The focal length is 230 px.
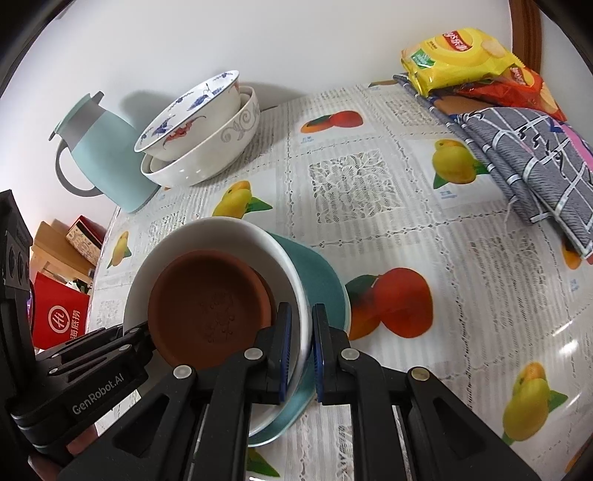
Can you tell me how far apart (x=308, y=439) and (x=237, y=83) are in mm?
371

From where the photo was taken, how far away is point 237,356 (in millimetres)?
74

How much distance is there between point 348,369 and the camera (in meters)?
0.070

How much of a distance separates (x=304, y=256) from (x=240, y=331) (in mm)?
57

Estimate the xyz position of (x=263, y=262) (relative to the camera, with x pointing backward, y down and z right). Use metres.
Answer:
(-0.127, 0.006, -0.021)

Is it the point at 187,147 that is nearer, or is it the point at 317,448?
the point at 317,448

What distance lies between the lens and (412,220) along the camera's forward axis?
17.4 cm

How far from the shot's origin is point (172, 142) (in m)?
0.208

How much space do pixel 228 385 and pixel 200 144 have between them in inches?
9.01

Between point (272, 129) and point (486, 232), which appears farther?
point (272, 129)

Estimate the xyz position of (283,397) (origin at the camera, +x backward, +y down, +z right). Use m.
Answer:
(-0.064, 0.048, -0.006)

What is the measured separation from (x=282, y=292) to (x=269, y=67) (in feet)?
1.218

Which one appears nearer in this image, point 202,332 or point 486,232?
point 202,332

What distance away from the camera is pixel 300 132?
27.0cm

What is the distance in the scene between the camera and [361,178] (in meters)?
0.208

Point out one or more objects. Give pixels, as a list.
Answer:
- grey checked cloth (537, 163)

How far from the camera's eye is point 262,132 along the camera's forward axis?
0.994 feet

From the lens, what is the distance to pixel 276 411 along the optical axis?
3.24 inches
